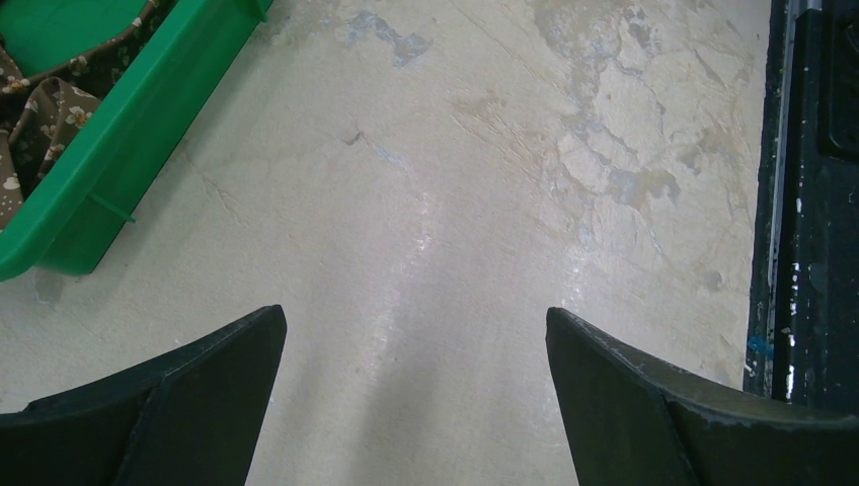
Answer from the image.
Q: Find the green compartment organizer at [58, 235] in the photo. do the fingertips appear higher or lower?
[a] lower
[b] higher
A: [a] lower
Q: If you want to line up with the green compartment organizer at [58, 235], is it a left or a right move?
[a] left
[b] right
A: [a] left
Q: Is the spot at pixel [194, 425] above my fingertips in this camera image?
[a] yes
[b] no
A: [b] no
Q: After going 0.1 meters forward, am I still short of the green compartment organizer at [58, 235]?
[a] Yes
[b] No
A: [b] No
